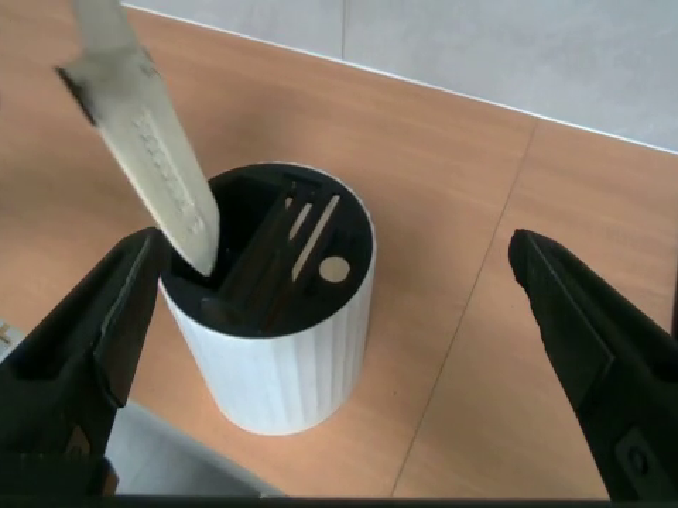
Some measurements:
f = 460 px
Estimate depth: the white ribbed knife holder located at (281, 352). I need it in metres. Leave out the unit.
Answer: 0.293
depth from camera for pixel (537, 130)
I need it in metres. Leave out the unit.
Answer: 0.627
how about pixel (322, 126), is it farther than 0.3 m from the camera
Yes or no?
Answer: yes
i need the depth for pixel (423, 370)
I need it in metres. Leave out the unit.
Answer: 0.433
How far do you reckon pixel (322, 126) is from the white ribbed knife holder located at (281, 352) (metres)? Leave out the unit.
Answer: 0.421
Need depth of pixel (408, 199) from the camera. I need it in metres. Leave out the unit.
Answer: 0.556
Is pixel (665, 203) at a shallower depth than pixel (256, 95)? Yes or no?
Answer: yes
